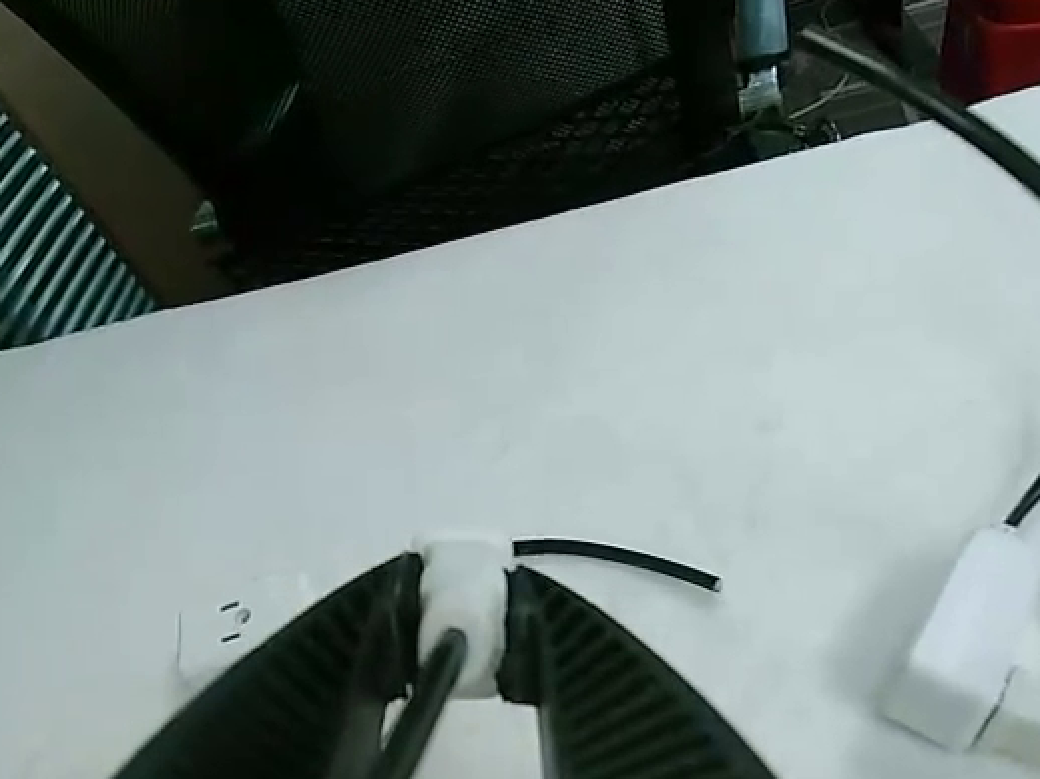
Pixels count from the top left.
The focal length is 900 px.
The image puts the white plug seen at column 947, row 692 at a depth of 21 cm.
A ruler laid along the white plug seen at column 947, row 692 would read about 6 cm.
